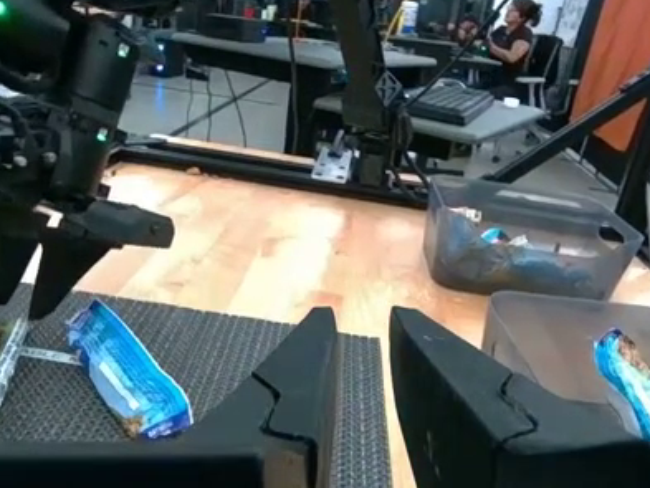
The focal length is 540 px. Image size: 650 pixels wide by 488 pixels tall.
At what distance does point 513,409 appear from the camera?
0.066m

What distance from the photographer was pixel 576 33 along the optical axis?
338.4cm

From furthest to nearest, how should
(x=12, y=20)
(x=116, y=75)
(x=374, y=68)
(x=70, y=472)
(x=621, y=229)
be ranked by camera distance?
(x=374, y=68), (x=621, y=229), (x=116, y=75), (x=12, y=20), (x=70, y=472)

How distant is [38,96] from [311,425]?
326 mm

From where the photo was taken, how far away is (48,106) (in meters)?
0.309

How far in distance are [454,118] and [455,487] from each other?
99.9 centimetres

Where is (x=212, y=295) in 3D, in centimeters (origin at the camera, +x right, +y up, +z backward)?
(-9.8, -4.4, -46.2)

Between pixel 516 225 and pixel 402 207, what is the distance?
0.155 meters

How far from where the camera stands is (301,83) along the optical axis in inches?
44.16

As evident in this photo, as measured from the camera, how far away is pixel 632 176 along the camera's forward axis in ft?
2.284

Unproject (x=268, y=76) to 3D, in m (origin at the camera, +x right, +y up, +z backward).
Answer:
(-0.127, 0.375, -1.188)

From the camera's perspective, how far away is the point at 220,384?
0.360m

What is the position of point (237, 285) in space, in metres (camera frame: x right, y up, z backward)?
(-0.079, -0.037, -0.483)

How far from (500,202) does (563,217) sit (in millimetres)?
75

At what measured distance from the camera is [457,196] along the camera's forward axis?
64.1 cm

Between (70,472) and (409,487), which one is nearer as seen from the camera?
(70,472)

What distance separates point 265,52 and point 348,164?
516 millimetres

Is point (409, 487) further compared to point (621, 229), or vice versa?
point (621, 229)

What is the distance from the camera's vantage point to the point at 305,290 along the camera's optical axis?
1.618ft

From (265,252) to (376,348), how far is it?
0.182 metres

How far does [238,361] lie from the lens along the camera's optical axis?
0.385 m

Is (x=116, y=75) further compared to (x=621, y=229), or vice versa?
(x=621, y=229)

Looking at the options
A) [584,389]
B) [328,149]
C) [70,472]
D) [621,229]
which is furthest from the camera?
[328,149]
